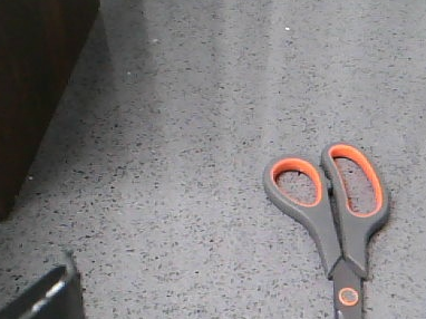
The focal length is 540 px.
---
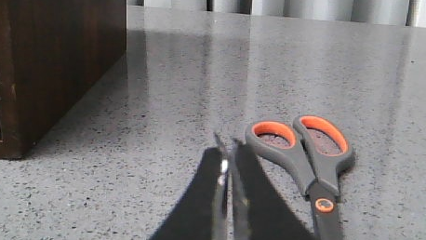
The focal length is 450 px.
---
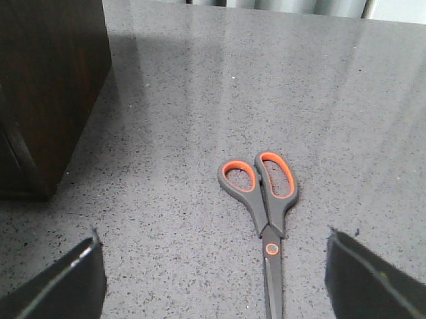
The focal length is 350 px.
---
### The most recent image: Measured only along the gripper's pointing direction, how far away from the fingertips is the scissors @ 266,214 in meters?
approx. 0.180 m

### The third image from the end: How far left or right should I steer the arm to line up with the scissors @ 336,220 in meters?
right 0.049 m

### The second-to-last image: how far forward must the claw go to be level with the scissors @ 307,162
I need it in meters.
approx. 0.167 m

